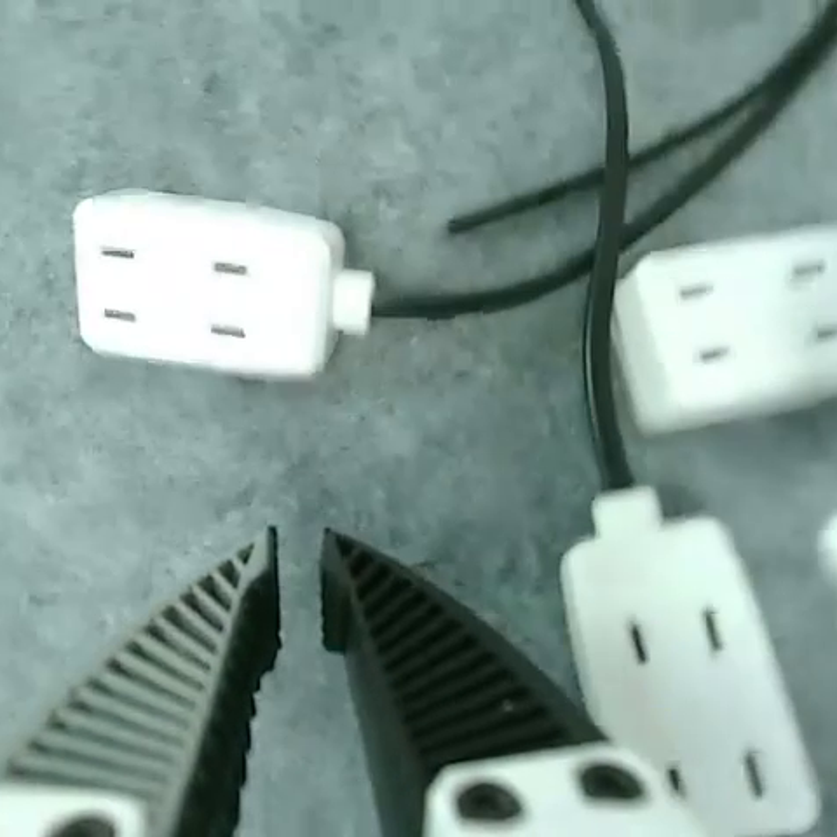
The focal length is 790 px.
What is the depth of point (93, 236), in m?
0.149
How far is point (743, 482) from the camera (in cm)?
15.5
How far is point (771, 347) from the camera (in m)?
0.140
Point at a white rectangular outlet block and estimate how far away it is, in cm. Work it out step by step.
Pixel: (206, 285)
Endpoints: (75, 266), (369, 306)
Size in the image = sqrt((369 - 75)^2 + (306 - 266)^2) = 297 px
Physical size: about 5.7 cm
Depth = focal length * physical size / size in the image = 790 * 5.7 / 297 = 15.2 cm
